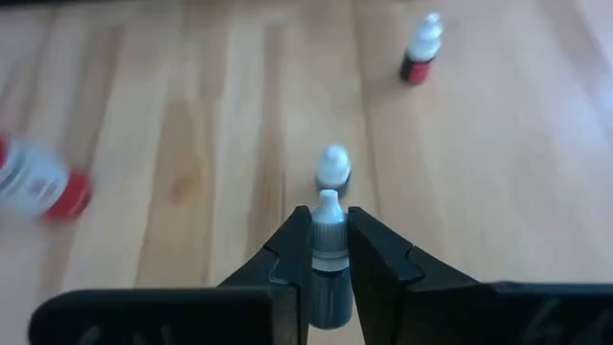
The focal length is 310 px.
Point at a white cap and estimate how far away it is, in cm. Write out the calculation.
Location: (335, 164)
Edge pixels: (318, 166), (350, 166)
Apparent span = 350 - 318 = 32 px
Physical span ~ 1.6 cm
Distance from the camera = focal length * physical span / apparent span = 310 * 1.6 / 32 = 15.5 cm
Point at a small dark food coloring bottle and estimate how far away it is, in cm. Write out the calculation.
Location: (420, 53)
Edge pixels: (409, 42), (436, 54)
Apparent span = sqrt((436 - 409)**2 + (54 - 42)**2) = 30 px
Physical span ~ 1.8 cm
Distance from the camera = focal length * physical span / apparent span = 310 * 1.8 / 30 = 18.6 cm
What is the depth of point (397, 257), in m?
0.071
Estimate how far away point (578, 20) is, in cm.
22.2
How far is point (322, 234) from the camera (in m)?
0.102
